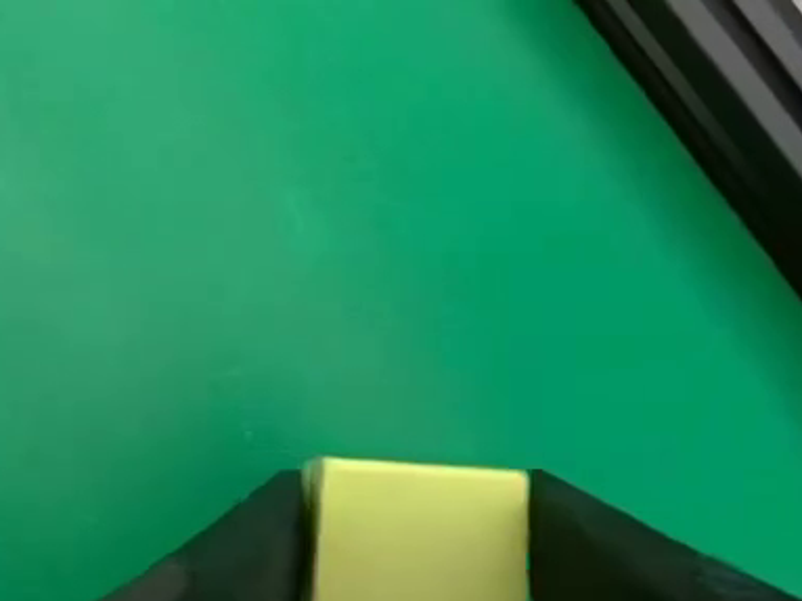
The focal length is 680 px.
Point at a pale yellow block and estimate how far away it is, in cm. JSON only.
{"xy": [421, 524], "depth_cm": 9.5}
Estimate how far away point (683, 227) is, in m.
0.143
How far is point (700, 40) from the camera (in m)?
0.134
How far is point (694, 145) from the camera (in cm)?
14.4
